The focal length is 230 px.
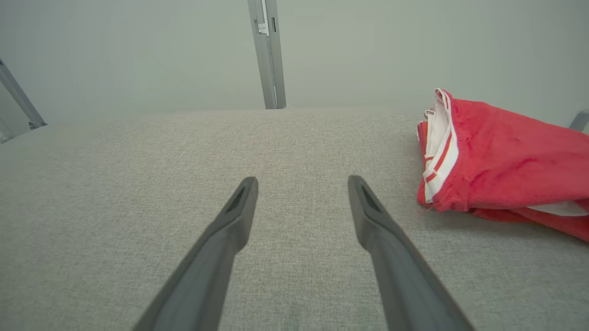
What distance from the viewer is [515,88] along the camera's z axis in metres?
0.53

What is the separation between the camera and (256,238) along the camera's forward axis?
0.20 metres

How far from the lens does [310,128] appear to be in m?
0.34

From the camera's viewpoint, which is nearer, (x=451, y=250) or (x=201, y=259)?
(x=201, y=259)

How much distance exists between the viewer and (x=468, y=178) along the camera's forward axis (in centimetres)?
17.3

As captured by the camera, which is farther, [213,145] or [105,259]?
[213,145]

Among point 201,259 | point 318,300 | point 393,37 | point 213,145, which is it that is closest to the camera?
point 201,259

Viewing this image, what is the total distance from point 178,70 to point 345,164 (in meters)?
0.58

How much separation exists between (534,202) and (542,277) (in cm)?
5.8

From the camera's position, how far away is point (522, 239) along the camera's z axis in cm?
18.3

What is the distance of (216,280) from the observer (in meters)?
0.07

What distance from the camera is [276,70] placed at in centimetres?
60.1

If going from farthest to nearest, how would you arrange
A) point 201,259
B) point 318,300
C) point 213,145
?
point 213,145
point 318,300
point 201,259

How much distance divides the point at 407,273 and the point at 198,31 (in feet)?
2.20

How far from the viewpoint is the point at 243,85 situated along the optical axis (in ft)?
2.06

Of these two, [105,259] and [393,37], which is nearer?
[105,259]

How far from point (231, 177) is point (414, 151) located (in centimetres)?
22.9

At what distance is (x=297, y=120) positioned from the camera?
365mm

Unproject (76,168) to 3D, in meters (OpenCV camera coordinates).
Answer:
(-0.299, 0.007, 0.303)

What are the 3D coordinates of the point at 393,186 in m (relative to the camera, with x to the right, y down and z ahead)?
(0.106, 0.023, 0.237)

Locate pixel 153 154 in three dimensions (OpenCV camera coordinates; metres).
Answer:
(-0.197, -0.013, 0.317)

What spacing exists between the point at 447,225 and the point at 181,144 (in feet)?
1.11

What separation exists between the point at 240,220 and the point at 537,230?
261 millimetres
